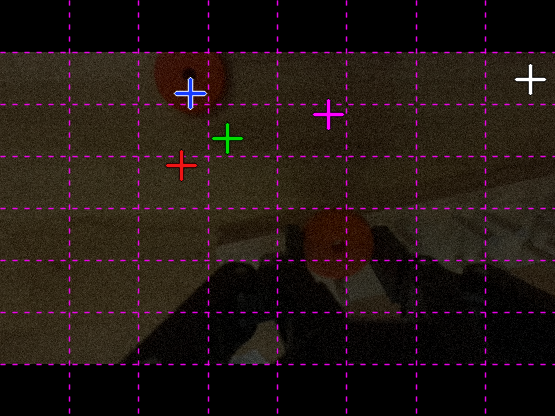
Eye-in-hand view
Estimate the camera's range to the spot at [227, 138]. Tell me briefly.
Roughly 0.184m from the viewpoint.
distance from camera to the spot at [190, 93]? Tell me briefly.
0.167m, roughly.
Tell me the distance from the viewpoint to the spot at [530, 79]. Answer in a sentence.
It's about 0.178m away.
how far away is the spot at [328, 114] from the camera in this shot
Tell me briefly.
Maybe 0.181m.
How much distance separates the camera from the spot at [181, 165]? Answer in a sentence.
The depth is 0.187m.
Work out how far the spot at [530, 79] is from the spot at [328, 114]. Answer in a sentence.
I get 0.110m.
